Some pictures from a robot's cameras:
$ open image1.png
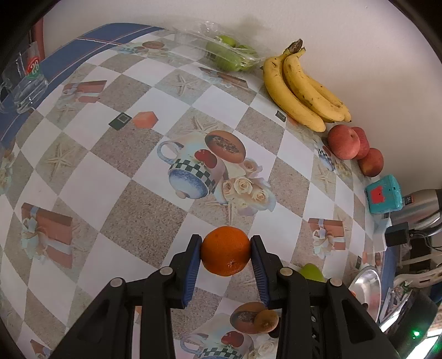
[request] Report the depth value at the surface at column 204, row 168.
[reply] Its depth is about 181 millimeters.
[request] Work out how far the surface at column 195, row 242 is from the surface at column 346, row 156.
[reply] It comes to 324 millimeters.
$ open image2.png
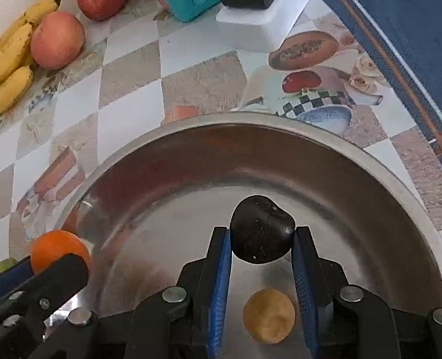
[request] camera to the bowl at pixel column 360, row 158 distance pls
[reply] It's 129 millimeters away.
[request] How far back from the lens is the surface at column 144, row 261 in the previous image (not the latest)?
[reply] Estimated at 133 millimeters.
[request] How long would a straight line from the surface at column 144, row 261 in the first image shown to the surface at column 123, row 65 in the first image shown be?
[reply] It comes to 292 millimeters.
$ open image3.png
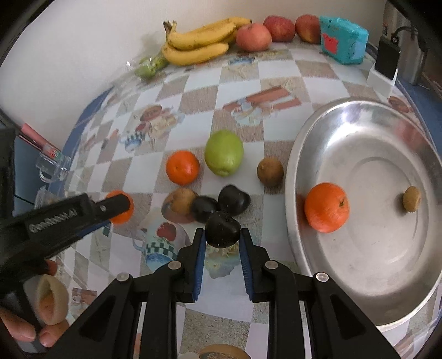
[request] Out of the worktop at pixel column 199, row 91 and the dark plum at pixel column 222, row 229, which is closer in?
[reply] The dark plum is the nearer one.
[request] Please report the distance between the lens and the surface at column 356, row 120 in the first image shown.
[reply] The depth is 312 millimeters.
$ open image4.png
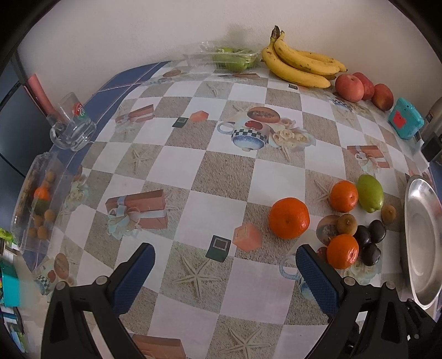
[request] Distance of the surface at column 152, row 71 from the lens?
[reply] Approximately 381 millimeters.
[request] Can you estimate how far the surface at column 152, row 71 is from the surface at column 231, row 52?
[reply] I get 261 millimeters.
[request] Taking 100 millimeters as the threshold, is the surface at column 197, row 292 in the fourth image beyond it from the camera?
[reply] Yes
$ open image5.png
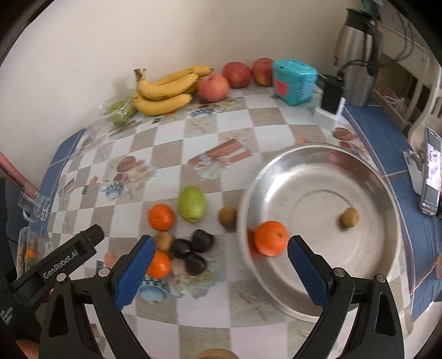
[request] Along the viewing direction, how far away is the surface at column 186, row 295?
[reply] That's 181 millimeters.
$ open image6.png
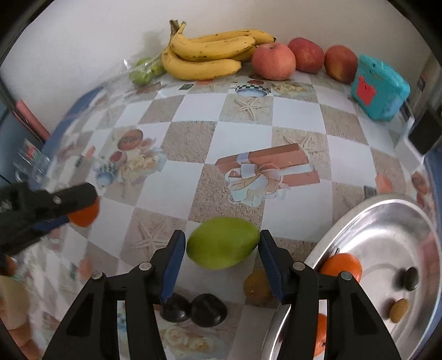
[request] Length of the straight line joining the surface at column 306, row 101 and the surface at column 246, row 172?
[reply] Roughly 147 millimeters in a straight line.
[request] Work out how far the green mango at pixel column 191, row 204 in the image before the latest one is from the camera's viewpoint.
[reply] Maybe 206 millimeters.
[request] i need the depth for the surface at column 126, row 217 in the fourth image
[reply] I'd estimate 188 millimeters.
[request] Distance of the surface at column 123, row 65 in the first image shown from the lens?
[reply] Estimated at 180 millimeters.
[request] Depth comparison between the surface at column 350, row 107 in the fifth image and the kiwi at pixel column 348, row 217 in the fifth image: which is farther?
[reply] That would be the surface at column 350, row 107 in the fifth image.
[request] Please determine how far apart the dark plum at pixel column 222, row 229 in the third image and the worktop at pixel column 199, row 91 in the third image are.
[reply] Somewhere around 236 millimeters.
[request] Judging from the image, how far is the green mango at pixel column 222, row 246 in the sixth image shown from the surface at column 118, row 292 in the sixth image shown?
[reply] Best guess: 70 millimeters.
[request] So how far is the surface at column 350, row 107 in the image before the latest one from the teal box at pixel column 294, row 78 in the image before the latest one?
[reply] Close to 184 millimeters.
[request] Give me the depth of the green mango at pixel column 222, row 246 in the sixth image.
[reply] Somewhere near 107 millimeters.
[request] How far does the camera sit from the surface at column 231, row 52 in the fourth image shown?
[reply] Estimated at 277 millimeters.
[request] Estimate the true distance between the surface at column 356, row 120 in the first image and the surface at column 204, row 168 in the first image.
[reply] That's roughly 423 millimeters.
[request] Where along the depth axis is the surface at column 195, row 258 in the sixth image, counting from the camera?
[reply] The surface at column 195, row 258 in the sixth image sits about 112 millimeters away.
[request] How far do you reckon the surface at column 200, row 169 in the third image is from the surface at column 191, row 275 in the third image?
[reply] Straight line: 137 millimeters.
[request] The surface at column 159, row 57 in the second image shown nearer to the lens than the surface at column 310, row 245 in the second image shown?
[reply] No
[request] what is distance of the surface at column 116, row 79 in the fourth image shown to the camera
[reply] It's 414 millimeters away.
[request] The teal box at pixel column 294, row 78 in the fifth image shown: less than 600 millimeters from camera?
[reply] Yes
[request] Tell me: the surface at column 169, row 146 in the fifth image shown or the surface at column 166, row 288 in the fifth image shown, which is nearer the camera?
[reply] Looks like the surface at column 166, row 288 in the fifth image shown.
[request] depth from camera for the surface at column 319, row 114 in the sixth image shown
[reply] It's about 178 millimeters away.
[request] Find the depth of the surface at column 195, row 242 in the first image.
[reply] The camera is 110 millimeters from the surface at column 195, row 242 in the first image.
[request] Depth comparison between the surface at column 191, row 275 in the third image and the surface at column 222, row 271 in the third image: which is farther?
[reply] The more distant is the surface at column 222, row 271 in the third image.
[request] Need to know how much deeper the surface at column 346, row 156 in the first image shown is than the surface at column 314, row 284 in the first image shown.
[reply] Around 194 millimeters deeper.
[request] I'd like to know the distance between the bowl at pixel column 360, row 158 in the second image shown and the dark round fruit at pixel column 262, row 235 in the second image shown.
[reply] Close to 57 millimeters.
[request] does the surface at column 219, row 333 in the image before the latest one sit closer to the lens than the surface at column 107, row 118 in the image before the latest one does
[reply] Yes
